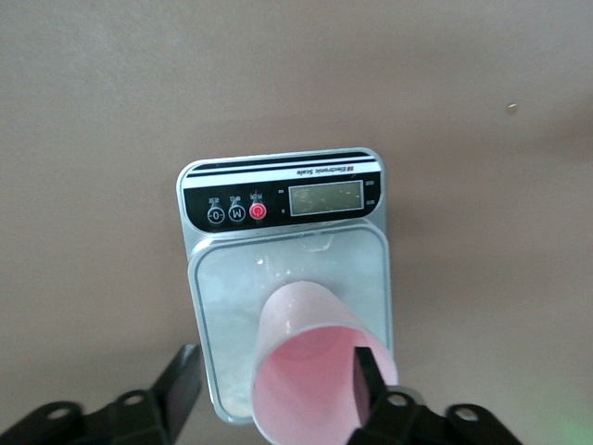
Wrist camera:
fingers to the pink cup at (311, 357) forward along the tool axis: 96 millimeters
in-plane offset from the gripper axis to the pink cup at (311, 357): 19 millimeters to the right and 42 millimeters down
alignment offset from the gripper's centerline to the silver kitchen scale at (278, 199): 5 millimeters to the left and 73 millimeters up
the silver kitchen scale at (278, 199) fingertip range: 120 millimeters
